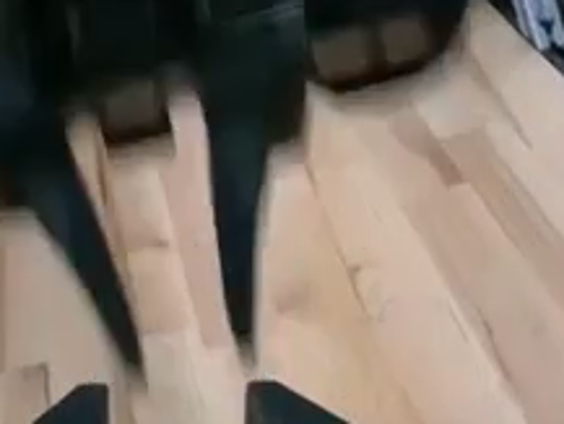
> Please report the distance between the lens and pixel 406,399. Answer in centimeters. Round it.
about 42 centimeters
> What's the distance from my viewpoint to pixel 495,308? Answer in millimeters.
about 459 millimeters
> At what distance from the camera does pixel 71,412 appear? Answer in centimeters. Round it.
about 9 centimeters
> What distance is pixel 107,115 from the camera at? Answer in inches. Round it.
about 9 inches
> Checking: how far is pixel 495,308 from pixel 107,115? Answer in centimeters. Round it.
about 28 centimeters
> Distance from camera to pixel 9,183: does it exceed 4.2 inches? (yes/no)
yes
